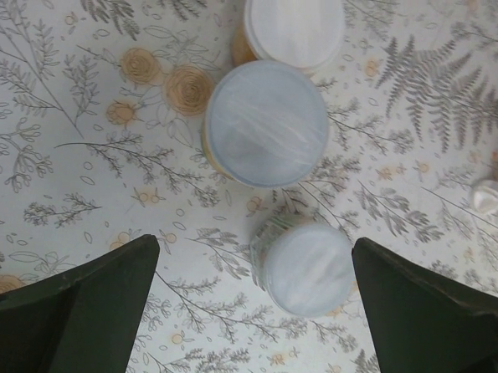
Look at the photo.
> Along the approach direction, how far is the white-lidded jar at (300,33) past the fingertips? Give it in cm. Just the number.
12.7
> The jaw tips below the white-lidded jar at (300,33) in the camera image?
yes
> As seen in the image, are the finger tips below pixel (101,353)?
no
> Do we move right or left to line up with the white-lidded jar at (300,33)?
right
